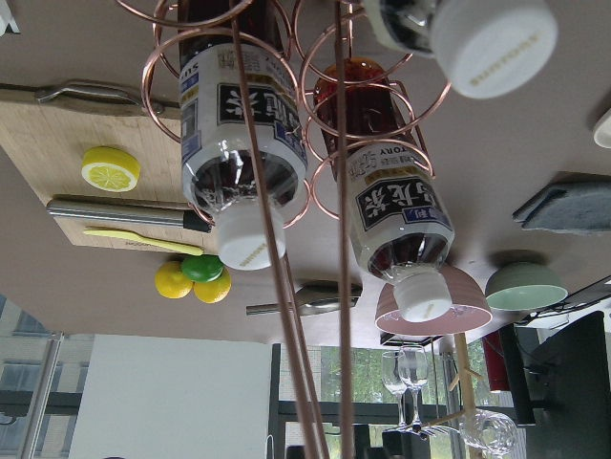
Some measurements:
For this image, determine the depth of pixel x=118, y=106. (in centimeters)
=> 43.4 centimeters
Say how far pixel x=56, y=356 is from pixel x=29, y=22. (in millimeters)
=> 1108 millimeters
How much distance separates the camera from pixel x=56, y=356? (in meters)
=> 1.224 meters
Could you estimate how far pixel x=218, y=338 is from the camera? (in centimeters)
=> 129.3 centimeters
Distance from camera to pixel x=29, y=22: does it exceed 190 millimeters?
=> Yes
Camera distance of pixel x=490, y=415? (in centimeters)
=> 86.5 centimeters
